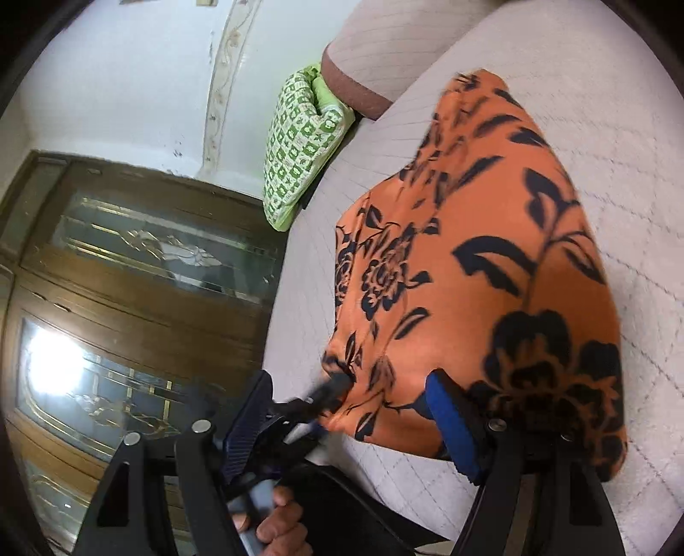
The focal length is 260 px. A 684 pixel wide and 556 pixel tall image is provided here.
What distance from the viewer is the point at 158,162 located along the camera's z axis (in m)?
1.052

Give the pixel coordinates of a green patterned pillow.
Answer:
[299,141]

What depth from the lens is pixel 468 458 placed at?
0.064 metres

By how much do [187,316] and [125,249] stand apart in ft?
1.787

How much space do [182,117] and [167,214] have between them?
50.2 centimetres

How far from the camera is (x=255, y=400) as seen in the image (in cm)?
9.1

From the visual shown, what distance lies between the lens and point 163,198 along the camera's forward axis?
3.481ft

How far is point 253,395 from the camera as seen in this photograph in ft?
0.298

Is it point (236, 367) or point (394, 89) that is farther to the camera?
point (236, 367)

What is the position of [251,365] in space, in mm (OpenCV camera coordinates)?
(-449, 314, 1174)

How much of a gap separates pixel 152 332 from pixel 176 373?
0.775 feet

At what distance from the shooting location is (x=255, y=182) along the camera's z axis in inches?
45.86

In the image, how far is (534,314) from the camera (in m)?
0.081

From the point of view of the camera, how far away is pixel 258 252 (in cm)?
120.1

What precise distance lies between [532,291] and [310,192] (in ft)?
2.624

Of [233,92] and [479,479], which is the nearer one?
[479,479]

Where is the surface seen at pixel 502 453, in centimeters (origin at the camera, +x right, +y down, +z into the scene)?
(4.5, 4.4, 5.6)

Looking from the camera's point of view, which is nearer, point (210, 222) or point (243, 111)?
point (243, 111)
